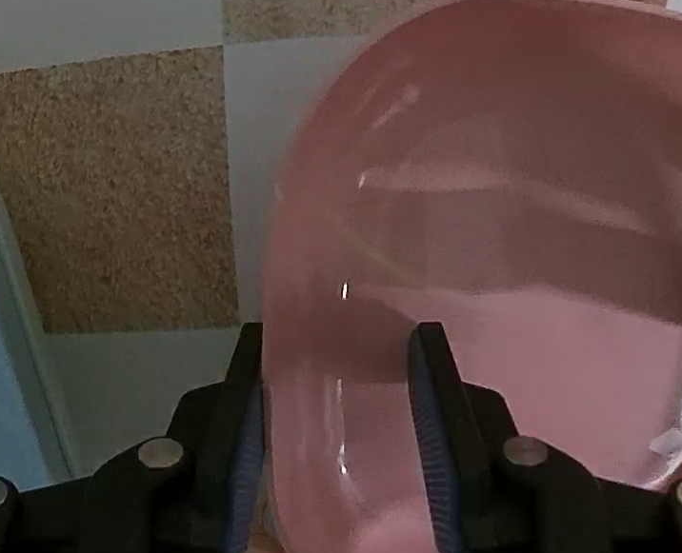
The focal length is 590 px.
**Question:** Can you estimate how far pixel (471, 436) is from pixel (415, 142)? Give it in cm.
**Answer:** 7.8 centimeters.

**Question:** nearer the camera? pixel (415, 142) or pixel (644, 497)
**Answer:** Pixel (644, 497).

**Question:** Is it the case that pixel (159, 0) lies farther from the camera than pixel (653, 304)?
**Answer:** No.

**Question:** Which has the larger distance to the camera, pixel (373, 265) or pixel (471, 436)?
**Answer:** Pixel (373, 265).

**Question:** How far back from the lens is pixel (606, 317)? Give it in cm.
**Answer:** 15.5 centimeters.

